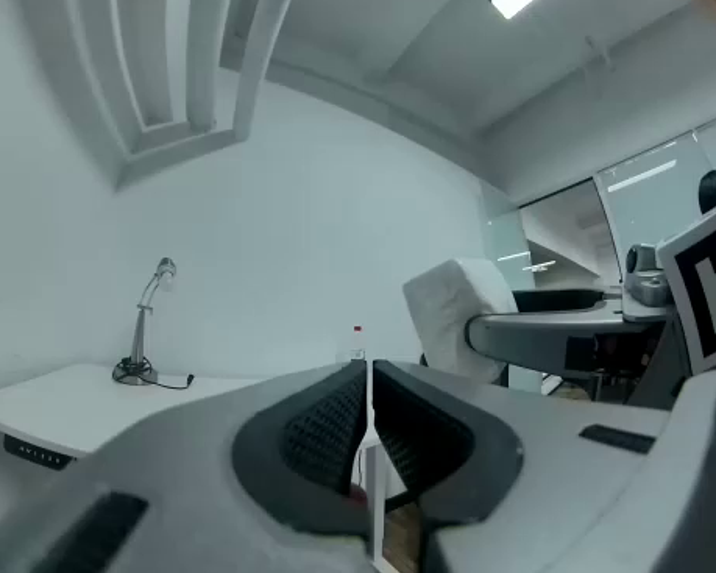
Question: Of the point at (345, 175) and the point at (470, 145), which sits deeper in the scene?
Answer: point at (470, 145)

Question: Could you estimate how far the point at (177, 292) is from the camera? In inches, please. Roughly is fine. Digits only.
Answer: 32

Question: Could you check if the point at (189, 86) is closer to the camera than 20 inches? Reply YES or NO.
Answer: NO

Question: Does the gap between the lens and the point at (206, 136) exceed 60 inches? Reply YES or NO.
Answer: NO

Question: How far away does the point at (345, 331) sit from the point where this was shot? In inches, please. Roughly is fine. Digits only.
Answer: 46

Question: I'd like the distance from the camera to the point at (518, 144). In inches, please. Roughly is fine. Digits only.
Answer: 87

